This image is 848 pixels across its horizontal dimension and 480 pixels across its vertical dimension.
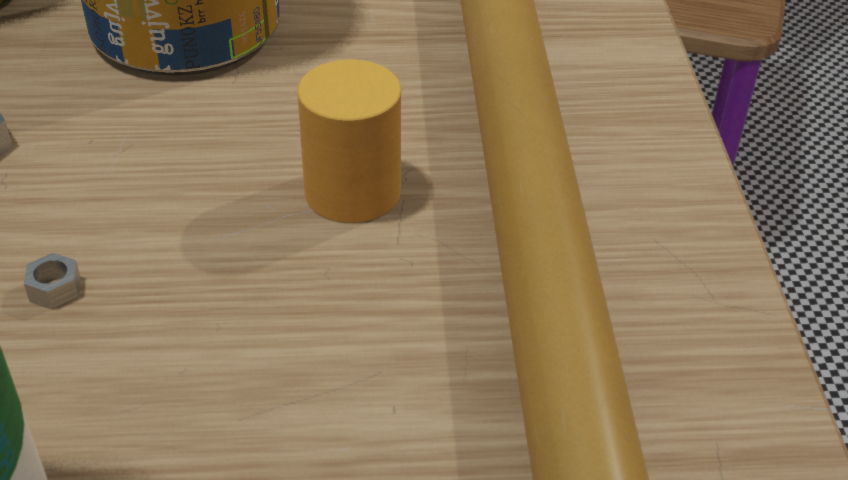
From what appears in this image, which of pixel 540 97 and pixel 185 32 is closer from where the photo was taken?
pixel 540 97

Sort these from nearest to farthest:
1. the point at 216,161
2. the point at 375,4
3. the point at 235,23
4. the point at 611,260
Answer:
the point at 611,260 → the point at 216,161 → the point at 235,23 → the point at 375,4

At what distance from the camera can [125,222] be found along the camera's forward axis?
0.32 m

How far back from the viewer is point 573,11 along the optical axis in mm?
412

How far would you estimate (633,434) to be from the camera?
0.809 feet

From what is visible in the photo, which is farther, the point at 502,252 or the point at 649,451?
the point at 502,252

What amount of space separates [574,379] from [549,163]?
76mm

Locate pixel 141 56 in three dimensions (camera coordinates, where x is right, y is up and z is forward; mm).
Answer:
(-92, 60, 369)

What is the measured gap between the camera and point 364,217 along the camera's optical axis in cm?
32.5

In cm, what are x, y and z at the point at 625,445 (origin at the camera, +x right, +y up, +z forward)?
(4.3, -4.4, 24.1)

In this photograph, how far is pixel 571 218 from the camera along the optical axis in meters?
0.29

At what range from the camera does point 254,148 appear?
1.149ft

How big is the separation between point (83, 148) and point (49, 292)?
0.07 m

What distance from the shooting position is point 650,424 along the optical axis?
275 millimetres

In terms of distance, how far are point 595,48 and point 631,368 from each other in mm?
146

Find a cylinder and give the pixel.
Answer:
[350,139]

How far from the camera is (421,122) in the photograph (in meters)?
0.36

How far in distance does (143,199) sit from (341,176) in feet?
0.20
